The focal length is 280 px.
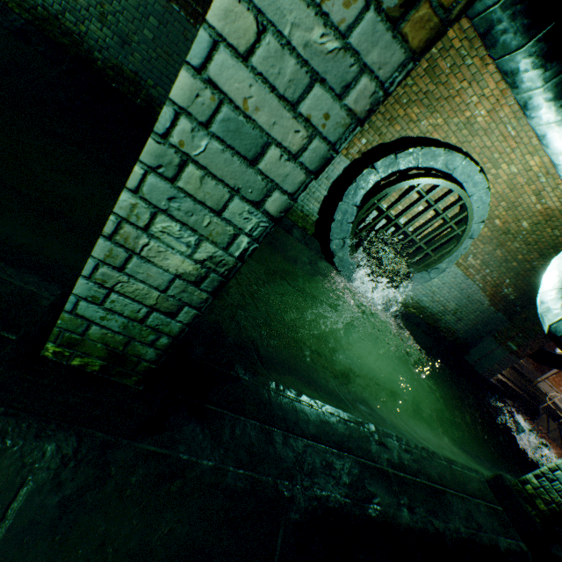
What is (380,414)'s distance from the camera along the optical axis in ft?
11.7

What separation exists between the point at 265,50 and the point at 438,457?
13.5ft

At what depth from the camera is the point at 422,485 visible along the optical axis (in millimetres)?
2650

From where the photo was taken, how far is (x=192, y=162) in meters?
0.80

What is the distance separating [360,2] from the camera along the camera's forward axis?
64 centimetres

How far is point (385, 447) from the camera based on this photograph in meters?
2.70

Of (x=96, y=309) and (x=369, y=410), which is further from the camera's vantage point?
(x=369, y=410)

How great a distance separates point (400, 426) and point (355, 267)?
12.3 feet

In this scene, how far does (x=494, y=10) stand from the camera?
260 cm

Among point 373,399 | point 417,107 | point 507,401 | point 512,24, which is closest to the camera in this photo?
point 512,24

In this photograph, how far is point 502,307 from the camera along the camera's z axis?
27.2ft

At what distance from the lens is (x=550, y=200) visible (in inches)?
222

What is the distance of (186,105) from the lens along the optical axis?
0.73m

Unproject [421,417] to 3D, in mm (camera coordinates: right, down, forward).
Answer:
(2292, 2234, 4598)

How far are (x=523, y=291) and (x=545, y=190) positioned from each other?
3.63 metres

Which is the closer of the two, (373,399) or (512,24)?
(512,24)

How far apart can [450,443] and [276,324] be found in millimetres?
3474

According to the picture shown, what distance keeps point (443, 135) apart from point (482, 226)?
2.33 metres

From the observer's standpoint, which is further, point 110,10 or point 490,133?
point 490,133

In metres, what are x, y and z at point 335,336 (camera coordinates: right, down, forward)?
(0.97, 1.00, 5.05)

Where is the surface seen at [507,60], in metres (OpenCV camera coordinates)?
(2.34, -2.28, 2.90)

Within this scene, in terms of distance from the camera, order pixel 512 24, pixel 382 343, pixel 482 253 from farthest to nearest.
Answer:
pixel 482 253 → pixel 382 343 → pixel 512 24

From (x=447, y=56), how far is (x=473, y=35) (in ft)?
1.25
